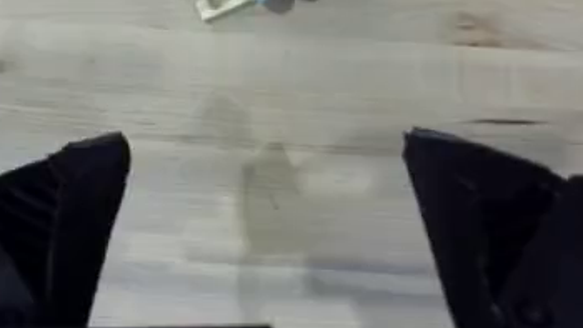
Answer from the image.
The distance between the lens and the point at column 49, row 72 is 47.7 centimetres.
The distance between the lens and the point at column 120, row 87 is 47.7 centimetres.
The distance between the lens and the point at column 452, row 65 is 47.9 centimetres.
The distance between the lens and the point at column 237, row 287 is 47.5 centimetres.
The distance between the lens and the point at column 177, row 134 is 47.7 centimetres.
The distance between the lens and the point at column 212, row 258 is 47.6 centimetres.
